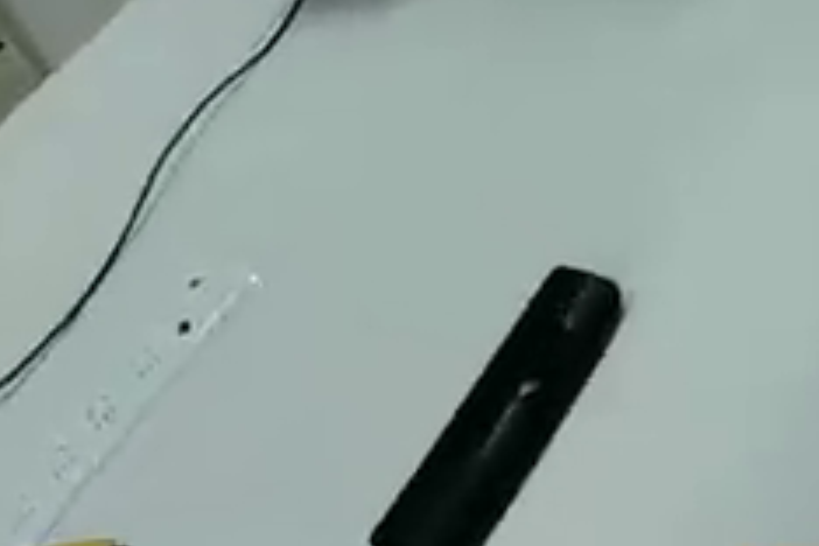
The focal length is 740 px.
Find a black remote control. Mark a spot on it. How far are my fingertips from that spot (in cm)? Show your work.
Where the fingertips would meet: pixel (422, 469), depth ≈ 12.4 cm
Black remote control: pixel (526, 390), depth ≈ 28.9 cm
Ahead = object depth - fingertip depth = 28.9 - 12.4 = 16.5 cm
Right of the fingertips ≈ 3.9 cm
Down from the fingertips ≈ 3.3 cm
Total distance = √(ahead² + right² + down²) = √(16.5² + 3.9² + 3.3²) = 17.3 cm
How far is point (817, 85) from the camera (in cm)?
35.1
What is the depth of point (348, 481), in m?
0.303
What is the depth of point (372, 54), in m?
0.538
